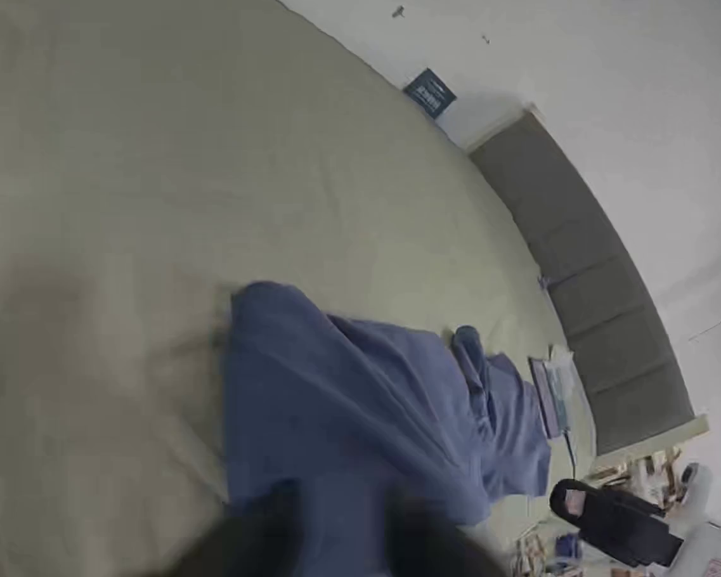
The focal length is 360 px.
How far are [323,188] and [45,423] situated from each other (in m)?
0.30

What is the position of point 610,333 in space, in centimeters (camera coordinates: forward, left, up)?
(79.7, -66.0, -9.6)

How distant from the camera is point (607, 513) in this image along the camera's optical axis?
21.2 cm

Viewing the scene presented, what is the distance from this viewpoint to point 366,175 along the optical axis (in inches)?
17.49

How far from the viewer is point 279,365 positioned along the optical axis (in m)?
0.16

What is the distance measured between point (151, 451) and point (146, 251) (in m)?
0.10

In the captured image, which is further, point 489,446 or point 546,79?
point 546,79

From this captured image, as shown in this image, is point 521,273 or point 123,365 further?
point 521,273

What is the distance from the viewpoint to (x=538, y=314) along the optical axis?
795mm

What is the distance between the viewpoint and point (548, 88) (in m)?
1.13

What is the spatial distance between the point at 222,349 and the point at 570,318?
0.95 meters

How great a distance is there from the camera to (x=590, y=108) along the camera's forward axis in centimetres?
122.4

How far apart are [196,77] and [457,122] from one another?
1.16 meters

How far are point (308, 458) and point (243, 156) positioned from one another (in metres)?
0.24

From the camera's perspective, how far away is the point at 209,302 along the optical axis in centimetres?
19.0

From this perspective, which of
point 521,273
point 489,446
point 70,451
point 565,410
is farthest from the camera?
point 521,273

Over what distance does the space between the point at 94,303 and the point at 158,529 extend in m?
0.11

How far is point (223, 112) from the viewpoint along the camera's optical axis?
28.3cm

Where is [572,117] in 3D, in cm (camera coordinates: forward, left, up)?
(126.3, -89.3, 74.8)

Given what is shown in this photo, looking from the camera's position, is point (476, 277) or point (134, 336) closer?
point (134, 336)

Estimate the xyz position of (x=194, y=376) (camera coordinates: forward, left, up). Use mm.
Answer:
(163, 83, -43)

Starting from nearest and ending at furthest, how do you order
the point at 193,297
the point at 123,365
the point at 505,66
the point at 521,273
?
1. the point at 123,365
2. the point at 193,297
3. the point at 521,273
4. the point at 505,66

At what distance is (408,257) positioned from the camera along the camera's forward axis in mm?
416
